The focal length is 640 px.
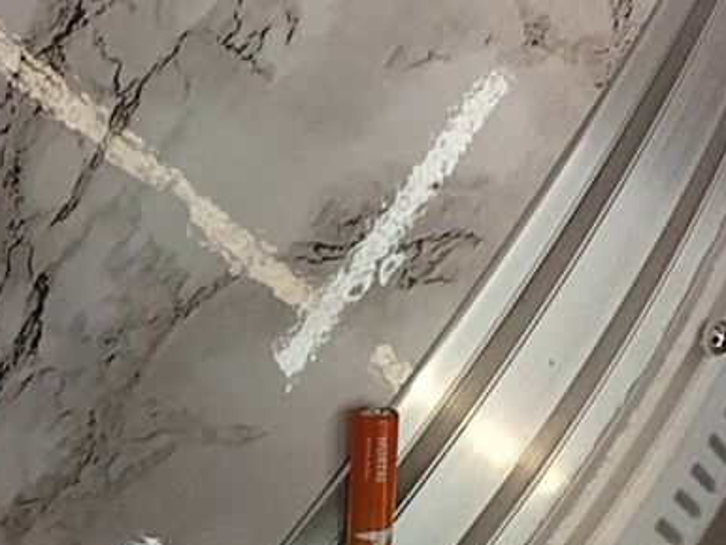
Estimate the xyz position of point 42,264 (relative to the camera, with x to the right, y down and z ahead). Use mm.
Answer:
(-63, -2, 115)

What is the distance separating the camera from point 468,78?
143mm

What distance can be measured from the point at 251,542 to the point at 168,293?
5.9 cm

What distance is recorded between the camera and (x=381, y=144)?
137 millimetres

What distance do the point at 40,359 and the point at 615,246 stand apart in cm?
14.0

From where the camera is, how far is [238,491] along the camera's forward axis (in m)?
0.131

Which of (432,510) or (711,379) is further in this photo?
(711,379)

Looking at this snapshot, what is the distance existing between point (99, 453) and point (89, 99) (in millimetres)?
73

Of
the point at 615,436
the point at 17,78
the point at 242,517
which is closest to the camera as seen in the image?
the point at 17,78

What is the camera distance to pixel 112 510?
0.400ft

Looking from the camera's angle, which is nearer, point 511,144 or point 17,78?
point 17,78

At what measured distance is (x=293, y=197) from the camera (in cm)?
13.1

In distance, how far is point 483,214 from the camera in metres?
0.146

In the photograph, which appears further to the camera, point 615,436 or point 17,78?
point 615,436

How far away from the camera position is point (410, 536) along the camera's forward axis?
0.476 ft

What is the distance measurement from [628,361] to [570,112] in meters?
0.068

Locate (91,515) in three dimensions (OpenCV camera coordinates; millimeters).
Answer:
(-57, 52, 121)

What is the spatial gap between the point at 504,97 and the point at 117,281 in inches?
3.81

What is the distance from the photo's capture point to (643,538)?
171mm

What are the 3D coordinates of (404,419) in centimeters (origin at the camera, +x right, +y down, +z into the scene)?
(1.0, 3.3, 14.2)

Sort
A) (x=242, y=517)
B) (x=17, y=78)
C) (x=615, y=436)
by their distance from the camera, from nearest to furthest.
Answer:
(x=17, y=78), (x=242, y=517), (x=615, y=436)

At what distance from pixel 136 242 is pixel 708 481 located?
0.599 feet

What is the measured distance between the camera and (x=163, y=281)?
4.85 inches
